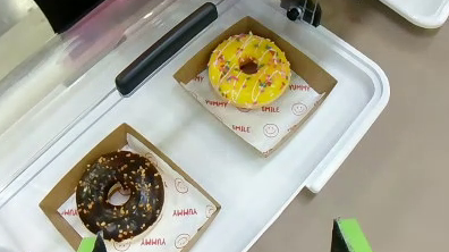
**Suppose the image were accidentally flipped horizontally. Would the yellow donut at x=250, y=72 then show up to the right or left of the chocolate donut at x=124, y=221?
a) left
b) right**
a

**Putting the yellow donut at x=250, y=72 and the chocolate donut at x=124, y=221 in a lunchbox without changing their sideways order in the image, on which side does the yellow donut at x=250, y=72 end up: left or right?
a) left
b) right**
b

